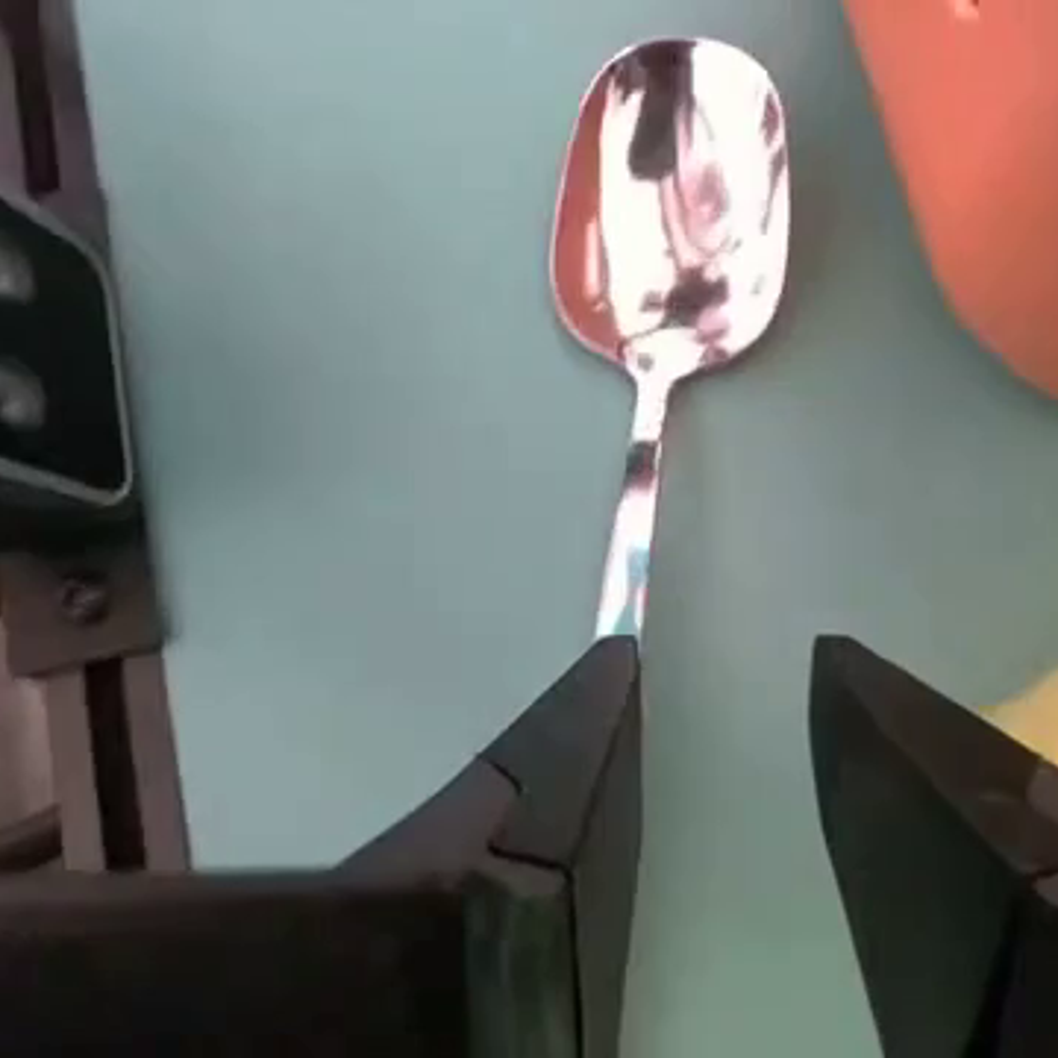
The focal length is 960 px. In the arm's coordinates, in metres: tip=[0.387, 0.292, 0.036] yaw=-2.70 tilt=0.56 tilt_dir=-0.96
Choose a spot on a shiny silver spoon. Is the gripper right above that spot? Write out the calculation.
Shiny silver spoon: pixel (671, 177)
Spot straight below the gripper: (734, 695)
Gap right in the image ~ -0.007 m
Gap up in the image ~ 0.075 m
Image right, in the arm's axes = (cos(yaw), sin(yaw)) = (cos(-2.70), sin(-2.70)) = (-0.904, -0.427)
Image up, in the arm's axes = (-sin(yaw), cos(yaw)) = (0.427, -0.904)
Move = gap right * image right + gap up * image up = -0.007 * (-0.904, -0.427) + 0.075 * (0.427, -0.904) = (0.038, -0.065) m
Target = tip + move = (0.387, 0.292) + (0.038, -0.065) = (0.425, 0.227) m
Length of the move = sqrt(0.038**2 + (-0.065)**2) = 0.075 m
Lined up (within 0.02 m)? 0.075 >= 0.02, so no
